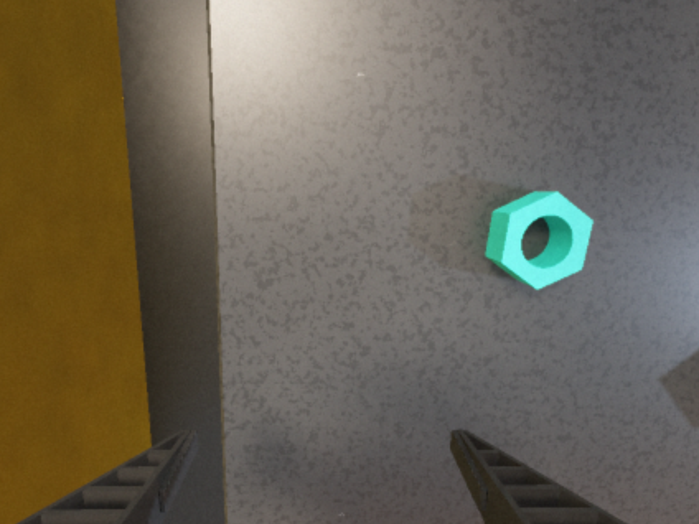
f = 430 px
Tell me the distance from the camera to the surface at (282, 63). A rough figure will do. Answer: About 20 centimeters from the camera.
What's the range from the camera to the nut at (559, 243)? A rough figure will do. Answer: Estimated at 21 centimeters.
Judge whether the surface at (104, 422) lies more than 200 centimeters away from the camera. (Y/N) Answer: N
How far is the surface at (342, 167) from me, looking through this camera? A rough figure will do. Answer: The camera is 21 centimeters from the surface at (342, 167).
